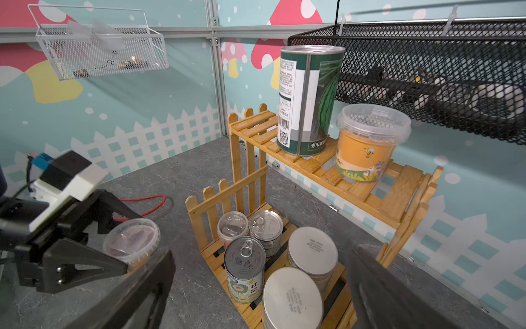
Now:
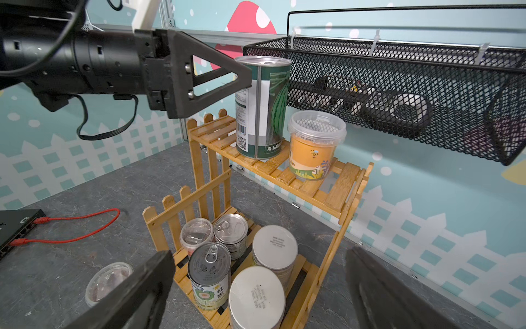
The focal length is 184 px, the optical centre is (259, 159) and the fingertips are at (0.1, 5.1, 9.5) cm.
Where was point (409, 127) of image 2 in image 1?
[501, 124]
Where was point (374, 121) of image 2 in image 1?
[447, 117]
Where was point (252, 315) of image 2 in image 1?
[287, 319]
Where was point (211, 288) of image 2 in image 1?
[245, 282]
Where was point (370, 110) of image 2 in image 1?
[442, 103]
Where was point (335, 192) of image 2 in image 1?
[392, 198]
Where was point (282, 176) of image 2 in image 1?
[327, 176]
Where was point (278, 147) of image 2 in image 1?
[322, 144]
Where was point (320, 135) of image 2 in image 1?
[378, 131]
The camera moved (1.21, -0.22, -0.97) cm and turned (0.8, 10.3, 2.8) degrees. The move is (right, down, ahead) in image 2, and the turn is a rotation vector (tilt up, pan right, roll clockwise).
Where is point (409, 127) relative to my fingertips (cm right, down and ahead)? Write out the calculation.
Match in image 1: (501, 124)
Lens distortion: small
Corrected for the turn = (501, 124) rotated by (-0.8, -10.3, -2.8) degrees = (425, 124)
Shift in x = 425 - 409 = 16 px
Pixels from centre = 425 - 259 = 166 px
Depth = (focal length × move right - pixels from centre × move ahead) / shift = (184 × 1.21 - 166 × (-0.97)) / 16 = (222.64 - (-161.02)) / 16 = 383.66 / 16 = 24.0 cm
Right of the camera ≈ 19.7 cm
Down from the camera ≈ -3.9 cm
Offset = (right, down, depth) - fingertips = (19.7, -3.9, 24.0) - (0.1, 5.1, 9.5) = (19.6, -9.0, 14.5) cm
Between the fingers? no
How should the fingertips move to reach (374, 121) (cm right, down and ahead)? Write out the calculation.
Match in image 1: (447, 117)
Lens distortion: small, but non-square pixels can throw off triangulation
Estimated depth ≈ 25.5 cm
Right of the camera ≈ 16.0 cm
Down from the camera ≈ -4.8 cm
Offset = (right, down, depth) - fingertips = (16.0, -4.8, 25.5) - (0.1, 5.1, 9.5) = (15.9, -9.9, 16.0) cm
Between the fingers? no
